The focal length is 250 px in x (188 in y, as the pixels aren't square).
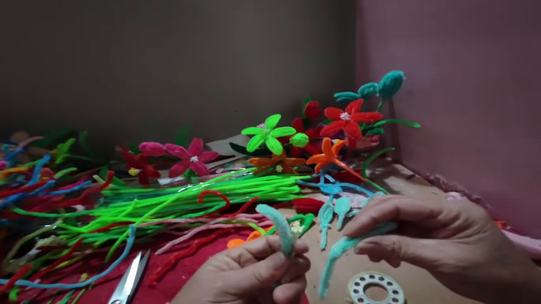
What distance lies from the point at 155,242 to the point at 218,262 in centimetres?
22.0

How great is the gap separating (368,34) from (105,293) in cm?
61.4

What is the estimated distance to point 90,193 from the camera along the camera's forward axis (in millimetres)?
404

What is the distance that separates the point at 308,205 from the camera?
35.7 centimetres

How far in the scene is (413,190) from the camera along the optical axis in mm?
378

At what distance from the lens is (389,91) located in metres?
0.364

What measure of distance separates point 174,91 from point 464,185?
2.618ft

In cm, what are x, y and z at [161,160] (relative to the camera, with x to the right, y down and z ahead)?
(-20.8, 2.4, 50.8)

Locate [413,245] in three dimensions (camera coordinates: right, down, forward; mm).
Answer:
(87, 75, 139)

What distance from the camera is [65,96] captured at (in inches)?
46.61

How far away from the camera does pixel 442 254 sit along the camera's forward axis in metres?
0.130

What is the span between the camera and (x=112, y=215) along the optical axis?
35.6 cm

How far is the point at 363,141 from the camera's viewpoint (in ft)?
1.350

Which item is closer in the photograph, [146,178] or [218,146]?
[146,178]

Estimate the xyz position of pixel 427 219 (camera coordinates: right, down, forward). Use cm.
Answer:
(9.6, 5.5, 14.2)

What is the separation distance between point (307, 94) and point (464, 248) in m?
0.502

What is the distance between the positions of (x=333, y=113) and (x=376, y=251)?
302mm

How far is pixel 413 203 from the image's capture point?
146 millimetres

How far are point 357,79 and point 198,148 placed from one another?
355 mm
